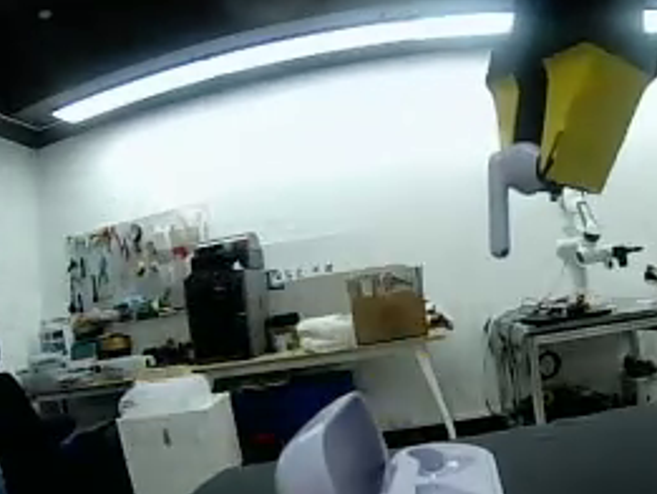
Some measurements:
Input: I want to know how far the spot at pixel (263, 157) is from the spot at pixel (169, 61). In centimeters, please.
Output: The straight-line distance between the spot at pixel (263, 157) and the spot at pixel (169, 61) is 90.2 centimeters.
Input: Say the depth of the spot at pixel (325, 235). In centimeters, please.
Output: The spot at pixel (325, 235) appears at a camera distance of 318.8 centimeters.
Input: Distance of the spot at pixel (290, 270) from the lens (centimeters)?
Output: The camera is separated from the spot at pixel (290, 270) by 320.2 centimeters.
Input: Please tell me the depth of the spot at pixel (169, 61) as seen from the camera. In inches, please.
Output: Looking through the camera, the spot at pixel (169, 61) is about 125.6 inches away.
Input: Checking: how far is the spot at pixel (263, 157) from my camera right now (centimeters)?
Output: The depth of the spot at pixel (263, 157) is 335.4 centimeters.
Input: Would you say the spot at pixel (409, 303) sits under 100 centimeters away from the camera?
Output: No
